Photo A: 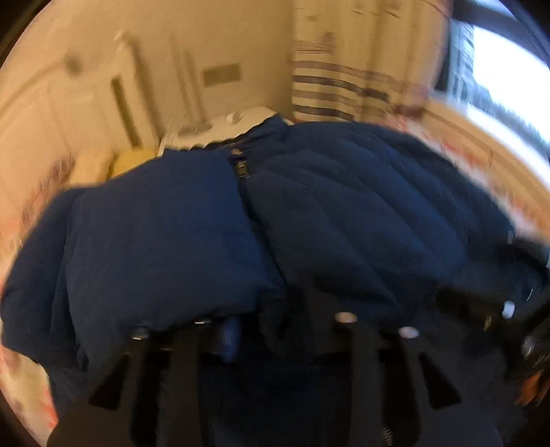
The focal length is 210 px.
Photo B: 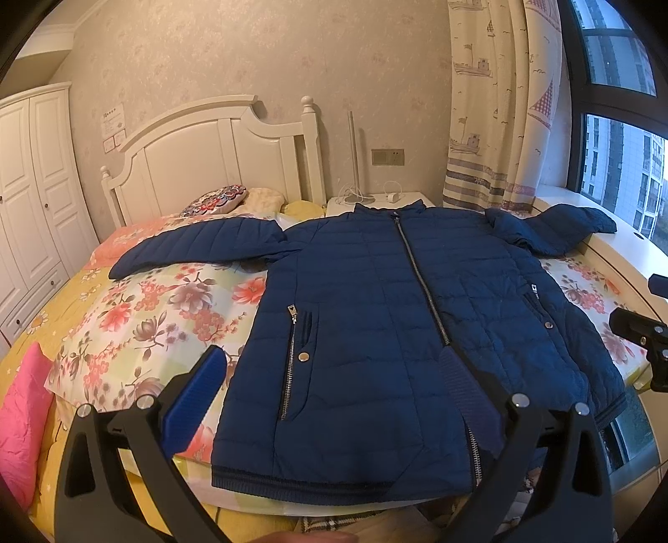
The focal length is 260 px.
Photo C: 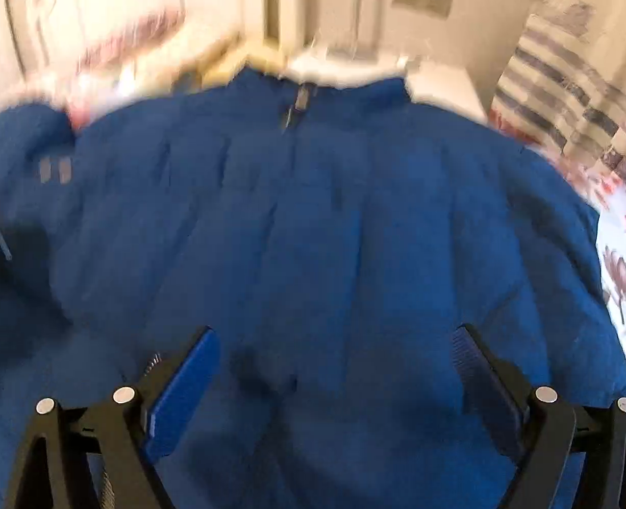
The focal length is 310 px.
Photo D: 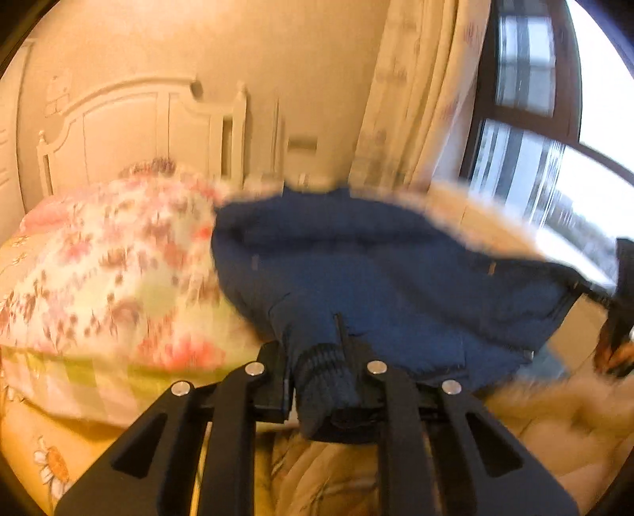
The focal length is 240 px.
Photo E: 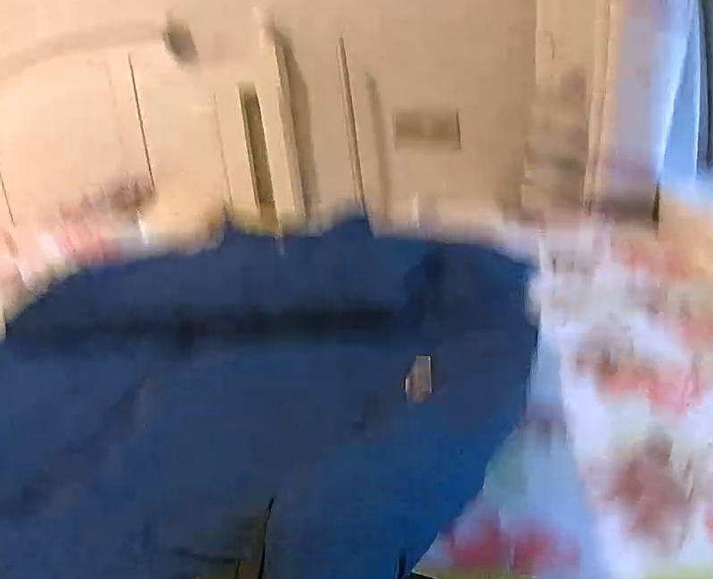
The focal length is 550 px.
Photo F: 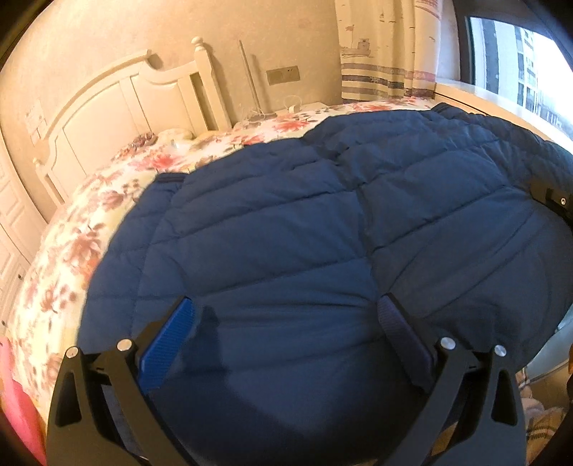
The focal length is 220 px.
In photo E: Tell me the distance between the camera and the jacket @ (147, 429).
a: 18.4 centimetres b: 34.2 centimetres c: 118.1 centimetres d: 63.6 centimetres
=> a
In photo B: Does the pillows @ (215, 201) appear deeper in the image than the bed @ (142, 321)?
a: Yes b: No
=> a
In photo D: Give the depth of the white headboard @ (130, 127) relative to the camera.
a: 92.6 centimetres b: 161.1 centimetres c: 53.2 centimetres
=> a
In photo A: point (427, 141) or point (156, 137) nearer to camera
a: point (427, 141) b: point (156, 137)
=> a
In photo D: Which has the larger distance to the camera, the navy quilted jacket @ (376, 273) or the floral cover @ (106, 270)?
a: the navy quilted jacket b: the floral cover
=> b
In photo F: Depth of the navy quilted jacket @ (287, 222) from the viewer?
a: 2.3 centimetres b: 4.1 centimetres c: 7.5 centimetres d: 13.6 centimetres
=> d
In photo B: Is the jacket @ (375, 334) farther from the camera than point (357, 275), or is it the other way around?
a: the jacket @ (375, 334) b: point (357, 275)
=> b
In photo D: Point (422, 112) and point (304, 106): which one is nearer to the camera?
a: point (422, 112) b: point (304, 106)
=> a
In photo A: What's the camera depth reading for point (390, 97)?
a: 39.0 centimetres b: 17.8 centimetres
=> a
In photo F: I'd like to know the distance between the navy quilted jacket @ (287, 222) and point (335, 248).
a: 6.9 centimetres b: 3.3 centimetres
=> b
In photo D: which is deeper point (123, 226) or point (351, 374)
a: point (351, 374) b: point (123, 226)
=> b
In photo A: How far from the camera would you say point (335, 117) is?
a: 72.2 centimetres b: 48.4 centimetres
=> a
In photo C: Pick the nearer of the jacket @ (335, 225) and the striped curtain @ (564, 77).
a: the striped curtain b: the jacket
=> b
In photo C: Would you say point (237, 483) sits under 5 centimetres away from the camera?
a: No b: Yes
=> a
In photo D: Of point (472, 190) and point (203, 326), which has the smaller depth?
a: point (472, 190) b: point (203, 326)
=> b
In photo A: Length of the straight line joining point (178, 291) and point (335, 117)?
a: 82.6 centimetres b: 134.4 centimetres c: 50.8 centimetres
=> a
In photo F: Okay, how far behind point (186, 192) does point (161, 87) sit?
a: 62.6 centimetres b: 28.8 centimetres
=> a
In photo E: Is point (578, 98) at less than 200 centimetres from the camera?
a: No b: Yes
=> b
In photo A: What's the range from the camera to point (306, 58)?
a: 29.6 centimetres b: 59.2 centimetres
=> b
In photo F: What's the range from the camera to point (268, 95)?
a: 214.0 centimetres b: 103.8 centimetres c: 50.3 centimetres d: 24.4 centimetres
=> b
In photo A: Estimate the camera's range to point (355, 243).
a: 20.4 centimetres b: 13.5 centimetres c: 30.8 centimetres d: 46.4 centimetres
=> b
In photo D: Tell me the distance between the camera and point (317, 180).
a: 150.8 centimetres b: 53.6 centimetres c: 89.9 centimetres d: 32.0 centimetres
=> a
